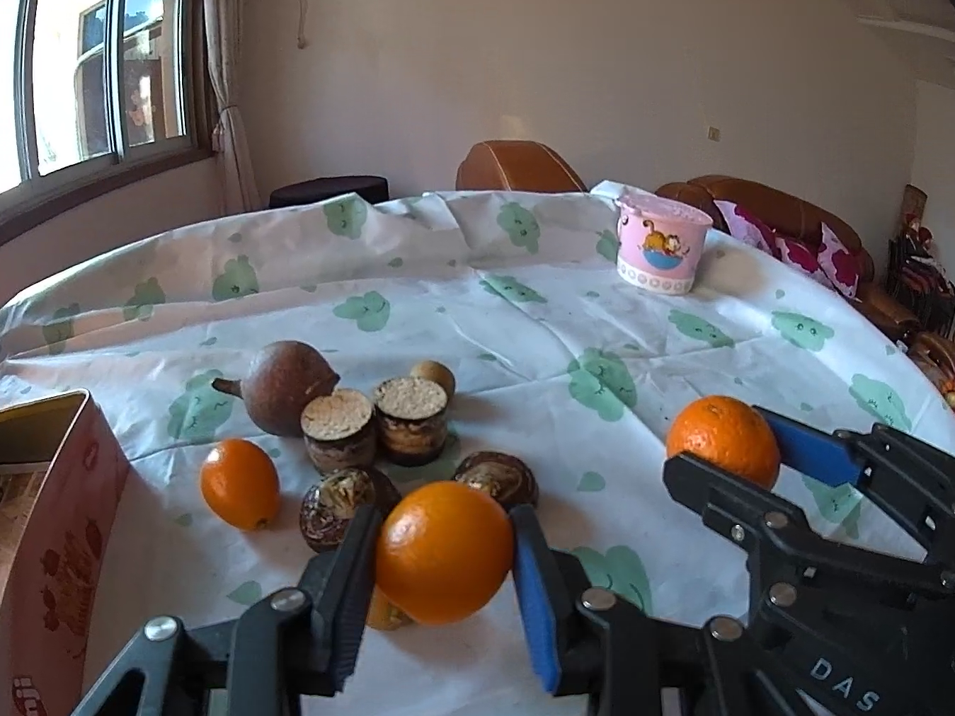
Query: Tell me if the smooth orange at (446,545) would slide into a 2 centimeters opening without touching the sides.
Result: nope
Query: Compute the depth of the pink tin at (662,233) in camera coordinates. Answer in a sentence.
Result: The scene depth at the pink tin at (662,233) is 34.4 centimeters.
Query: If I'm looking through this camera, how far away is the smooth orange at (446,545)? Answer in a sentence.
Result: The depth of the smooth orange at (446,545) is 9.7 centimeters.
